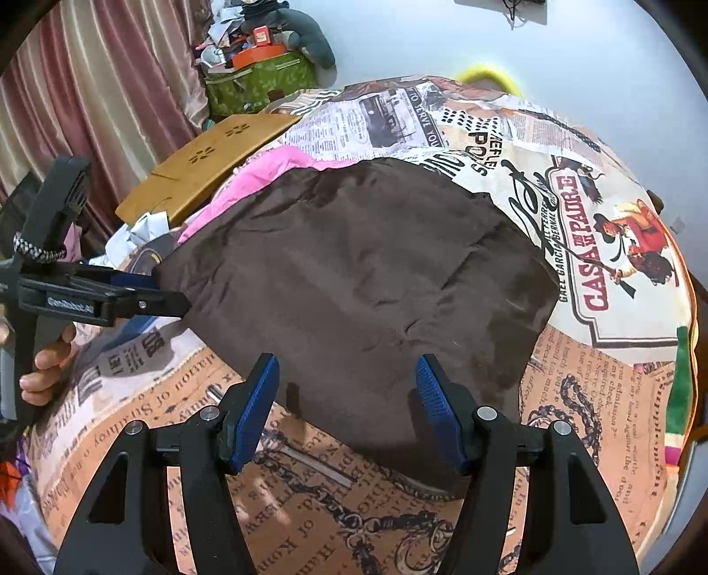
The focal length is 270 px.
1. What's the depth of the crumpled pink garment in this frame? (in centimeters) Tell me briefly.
Somewhere near 38.3cm.
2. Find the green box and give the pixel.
(x=261, y=84)
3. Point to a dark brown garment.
(x=354, y=274)
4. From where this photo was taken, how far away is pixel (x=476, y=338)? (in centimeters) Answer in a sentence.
The camera is 19.5cm from pixel (x=476, y=338).
